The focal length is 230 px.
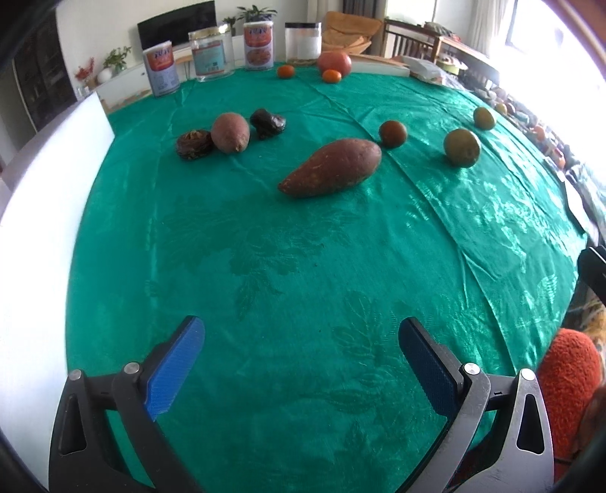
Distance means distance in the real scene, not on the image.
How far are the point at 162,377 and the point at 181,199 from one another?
0.524 ft

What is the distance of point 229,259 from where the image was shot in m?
0.155

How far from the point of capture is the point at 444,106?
1.115 feet

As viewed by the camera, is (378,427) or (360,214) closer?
(378,427)

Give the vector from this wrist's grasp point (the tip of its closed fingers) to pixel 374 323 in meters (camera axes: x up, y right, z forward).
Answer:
(-0.009, 0.045, 0.003)

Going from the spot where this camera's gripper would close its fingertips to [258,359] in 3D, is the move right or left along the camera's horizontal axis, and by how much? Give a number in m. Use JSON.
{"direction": "left", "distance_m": 0.024}

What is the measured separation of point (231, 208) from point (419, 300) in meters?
0.156

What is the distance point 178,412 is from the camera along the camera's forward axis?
0.329 ft

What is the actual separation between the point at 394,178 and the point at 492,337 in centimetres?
16.6

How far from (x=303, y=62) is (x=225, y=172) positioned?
0.415m

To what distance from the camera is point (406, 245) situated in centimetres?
16.3

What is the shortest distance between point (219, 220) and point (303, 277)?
0.263 feet

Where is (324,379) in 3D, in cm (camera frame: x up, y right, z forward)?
(-7.2, 1.4, 11.7)

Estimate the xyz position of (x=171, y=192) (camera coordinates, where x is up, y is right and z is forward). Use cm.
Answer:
(5.5, -12.1, 18.9)

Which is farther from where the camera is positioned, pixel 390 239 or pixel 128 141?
pixel 128 141

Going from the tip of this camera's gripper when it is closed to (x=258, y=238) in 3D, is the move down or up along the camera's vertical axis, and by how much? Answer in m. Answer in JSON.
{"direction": "up", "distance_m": 0.044}

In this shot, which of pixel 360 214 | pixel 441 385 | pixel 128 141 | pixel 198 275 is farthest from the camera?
pixel 128 141

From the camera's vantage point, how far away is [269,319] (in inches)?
5.31

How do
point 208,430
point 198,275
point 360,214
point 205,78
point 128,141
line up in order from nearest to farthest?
point 208,430, point 198,275, point 360,214, point 128,141, point 205,78

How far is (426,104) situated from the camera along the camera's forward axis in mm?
329

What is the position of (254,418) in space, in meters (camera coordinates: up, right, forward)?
(-0.092, -0.026, 0.103)

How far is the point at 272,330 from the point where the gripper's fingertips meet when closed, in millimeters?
20

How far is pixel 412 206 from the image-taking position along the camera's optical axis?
0.184 m

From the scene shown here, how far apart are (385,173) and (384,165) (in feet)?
0.043

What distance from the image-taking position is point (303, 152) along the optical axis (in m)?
0.219

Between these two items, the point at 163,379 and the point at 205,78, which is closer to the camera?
the point at 163,379

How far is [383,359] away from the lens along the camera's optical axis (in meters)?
0.122
